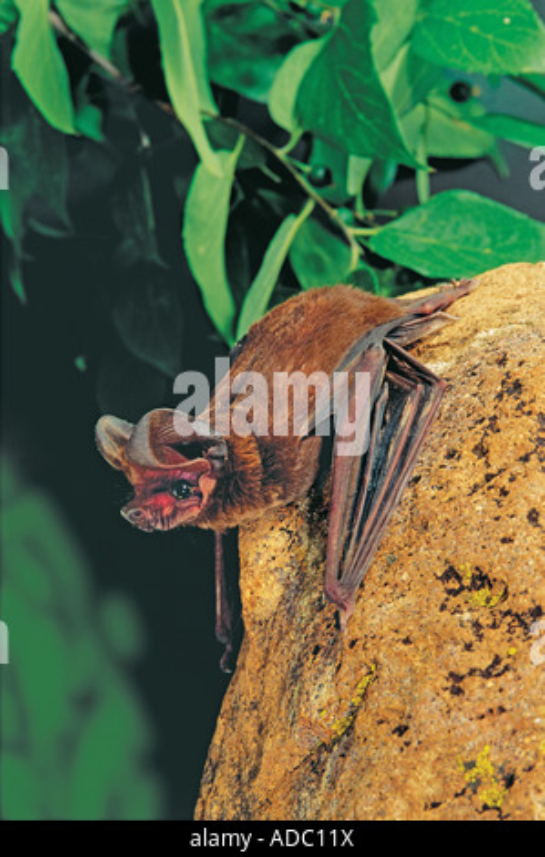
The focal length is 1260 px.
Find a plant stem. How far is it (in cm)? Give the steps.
Pixel: (217, 117)
Endpoints: (50, 19), (359, 230)
Apparent span = sqrt((359 - 50)^2 + (230 - 19)^2) = 374 px
Actual span: about 11.4 cm
Distance = focal length * actual span / apparent span = 1260 * 11.4 / 374 = 38.4 cm
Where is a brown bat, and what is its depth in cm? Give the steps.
Pixel: (290, 456)
Endpoints: (144, 529), (473, 285)
Apparent span = sqrt((473 - 144)^2 + (529 - 285)^2) = 410 px
Actual span: about 9.5 cm
Distance = focal length * actual span / apparent span = 1260 * 9.5 / 410 = 29.2 cm
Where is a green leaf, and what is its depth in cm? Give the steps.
Pixel: (212, 237)
Endpoints: (217, 152), (226, 341)
Apparent span = sqrt((226 - 217)^2 + (341 - 152)^2) = 189 px
Actual span: about 5.6 cm
Distance = focal length * actual span / apparent span = 1260 * 5.6 / 189 = 37.3 cm
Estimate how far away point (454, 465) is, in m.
0.27
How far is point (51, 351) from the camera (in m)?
0.40
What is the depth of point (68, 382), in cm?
38.6
